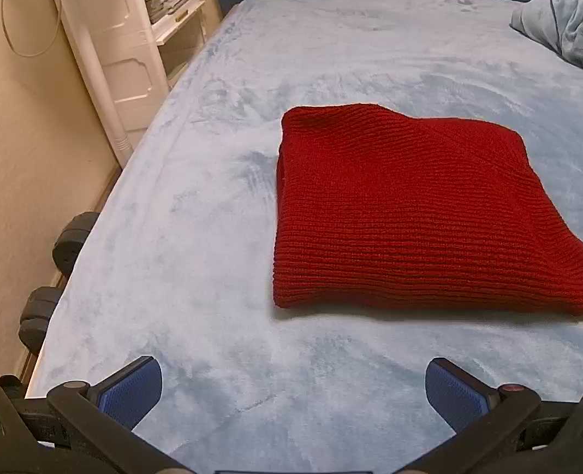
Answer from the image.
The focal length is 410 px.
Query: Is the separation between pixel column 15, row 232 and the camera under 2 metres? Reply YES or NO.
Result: YES
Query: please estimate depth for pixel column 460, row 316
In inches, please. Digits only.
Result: 13
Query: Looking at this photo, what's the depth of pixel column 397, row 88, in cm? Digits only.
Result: 64
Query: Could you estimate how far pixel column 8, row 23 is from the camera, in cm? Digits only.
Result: 67
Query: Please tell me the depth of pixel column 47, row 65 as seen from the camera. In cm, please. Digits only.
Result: 85
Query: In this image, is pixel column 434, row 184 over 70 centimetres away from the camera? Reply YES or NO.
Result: NO
